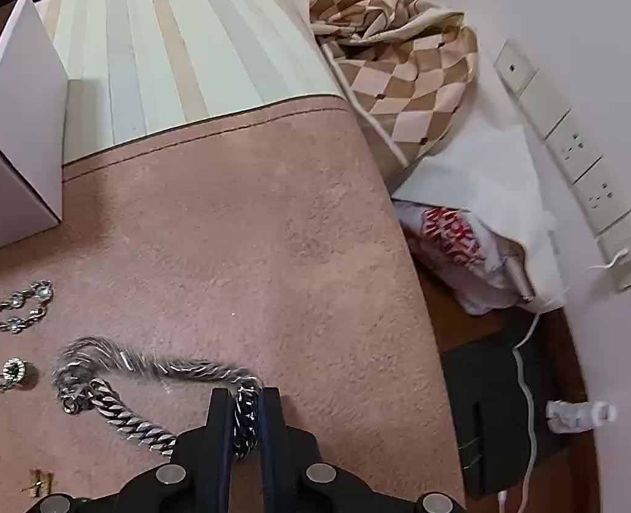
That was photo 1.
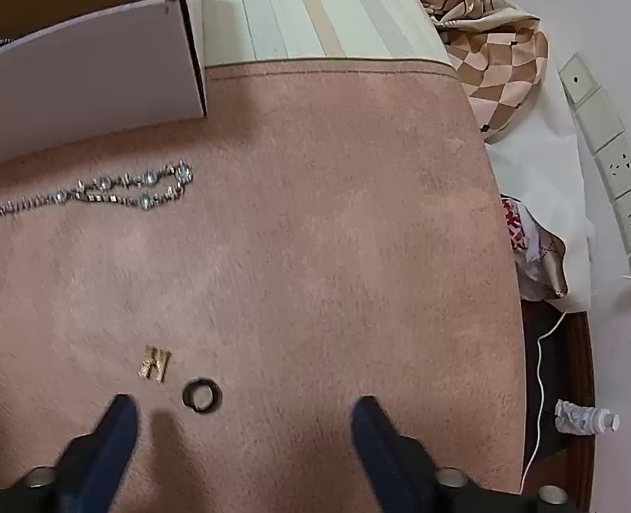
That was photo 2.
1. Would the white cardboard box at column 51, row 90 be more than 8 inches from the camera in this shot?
no
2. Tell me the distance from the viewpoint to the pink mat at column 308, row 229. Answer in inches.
about 5.9 inches
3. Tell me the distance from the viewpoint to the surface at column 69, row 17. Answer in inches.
about 6.7 inches
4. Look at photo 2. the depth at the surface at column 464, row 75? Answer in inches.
about 21.8 inches
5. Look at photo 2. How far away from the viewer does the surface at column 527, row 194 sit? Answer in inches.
about 18.9 inches
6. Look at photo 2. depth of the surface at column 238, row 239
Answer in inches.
about 5.7 inches
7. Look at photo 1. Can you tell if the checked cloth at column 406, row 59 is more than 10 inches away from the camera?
yes
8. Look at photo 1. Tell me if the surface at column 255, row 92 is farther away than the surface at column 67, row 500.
yes
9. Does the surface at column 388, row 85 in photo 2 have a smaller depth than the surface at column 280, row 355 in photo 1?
no
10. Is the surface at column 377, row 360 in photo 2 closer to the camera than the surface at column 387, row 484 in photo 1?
no
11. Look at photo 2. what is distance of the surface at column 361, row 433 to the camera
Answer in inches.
about 3.9 inches
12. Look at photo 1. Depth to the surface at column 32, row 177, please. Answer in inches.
about 4.5 inches
